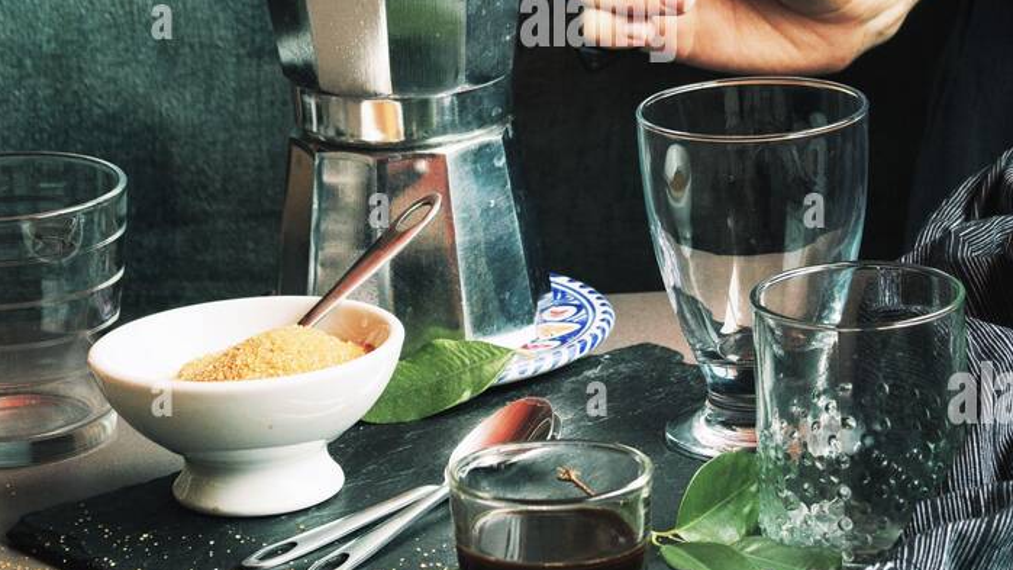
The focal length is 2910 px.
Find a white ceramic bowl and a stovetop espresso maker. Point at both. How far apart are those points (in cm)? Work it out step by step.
White ceramic bowl: at (245, 412), depth ≈ 98.9 cm
Stovetop espresso maker: at (403, 44), depth ≈ 111.9 cm
Gap in the image plane ≈ 13.5 cm
Depth gap = 111.9 − 98.9 = 13.0 cm
Straight-line distance = √(gap in the image plane² + depth gap²) = √(13.5² + 13.0²) = 18.7 cm
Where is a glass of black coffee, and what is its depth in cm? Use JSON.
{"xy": [552, 556], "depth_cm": 89.1}
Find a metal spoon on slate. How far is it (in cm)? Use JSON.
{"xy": [435, 495], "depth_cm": 101.0}
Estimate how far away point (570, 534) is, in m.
0.89
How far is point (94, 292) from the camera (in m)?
1.14
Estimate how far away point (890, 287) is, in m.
1.01
